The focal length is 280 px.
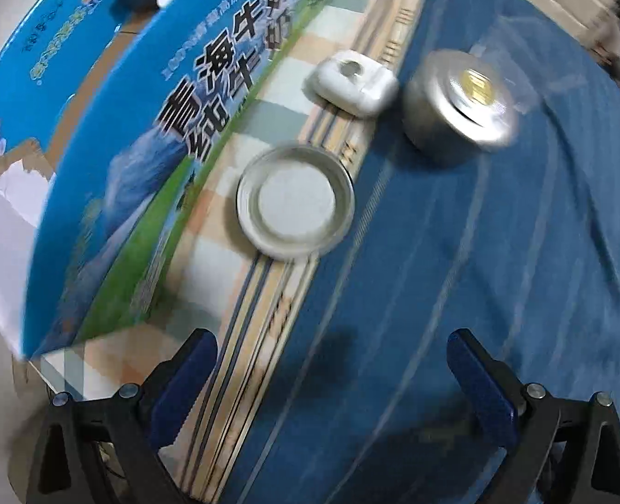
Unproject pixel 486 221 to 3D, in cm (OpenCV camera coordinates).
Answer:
(12.1, -2.1, 16.7)

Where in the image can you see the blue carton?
(112, 173)

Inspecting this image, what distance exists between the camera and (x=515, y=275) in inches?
6.52

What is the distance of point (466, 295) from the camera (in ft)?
0.547

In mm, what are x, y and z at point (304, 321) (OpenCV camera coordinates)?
(-3, 42, 169)

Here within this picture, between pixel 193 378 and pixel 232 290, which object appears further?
pixel 232 290

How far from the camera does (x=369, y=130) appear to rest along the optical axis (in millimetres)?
171

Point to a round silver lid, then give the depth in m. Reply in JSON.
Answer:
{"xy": [295, 207], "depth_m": 0.167}

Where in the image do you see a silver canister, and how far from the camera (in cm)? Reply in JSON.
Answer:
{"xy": [460, 105], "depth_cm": 12.4}

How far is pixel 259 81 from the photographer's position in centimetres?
16.5

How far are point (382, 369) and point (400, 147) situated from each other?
0.144 metres

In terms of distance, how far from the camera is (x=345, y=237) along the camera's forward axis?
0.170 m

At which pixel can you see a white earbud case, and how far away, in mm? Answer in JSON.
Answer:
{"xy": [352, 82], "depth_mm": 158}

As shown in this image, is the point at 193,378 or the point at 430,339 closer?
the point at 193,378

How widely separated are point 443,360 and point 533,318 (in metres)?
0.085

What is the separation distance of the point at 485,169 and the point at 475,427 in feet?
0.660

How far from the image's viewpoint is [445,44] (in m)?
0.170

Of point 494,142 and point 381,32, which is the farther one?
point 381,32

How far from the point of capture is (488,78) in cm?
12.2

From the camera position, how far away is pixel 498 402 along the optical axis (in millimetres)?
61

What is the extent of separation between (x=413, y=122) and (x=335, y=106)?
53 mm
